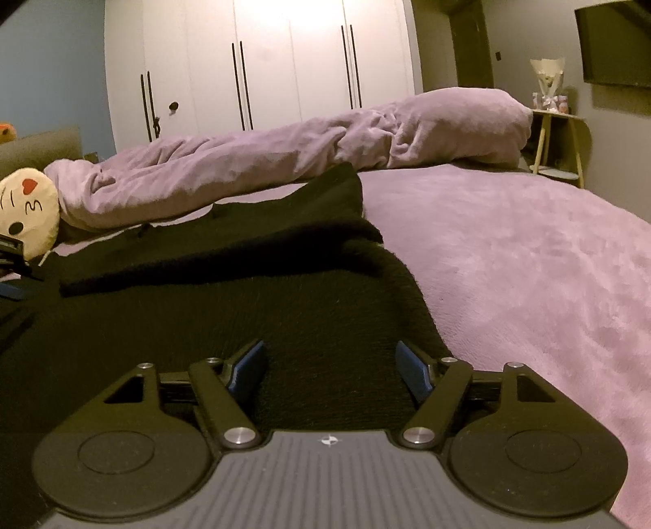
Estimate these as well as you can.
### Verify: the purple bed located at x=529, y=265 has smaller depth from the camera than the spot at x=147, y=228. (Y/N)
Y.

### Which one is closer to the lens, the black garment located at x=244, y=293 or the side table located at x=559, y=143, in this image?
The black garment is closer.

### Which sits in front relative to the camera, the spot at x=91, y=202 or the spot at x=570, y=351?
Looks like the spot at x=570, y=351.

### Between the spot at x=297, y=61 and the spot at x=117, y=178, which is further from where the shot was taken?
It's the spot at x=297, y=61.

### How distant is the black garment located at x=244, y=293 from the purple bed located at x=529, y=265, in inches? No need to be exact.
Roughly 8 in in a straight line.

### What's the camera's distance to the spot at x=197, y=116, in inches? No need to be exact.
76 in or so.

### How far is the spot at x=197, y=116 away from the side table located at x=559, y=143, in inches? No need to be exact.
Somewhere around 106 in.

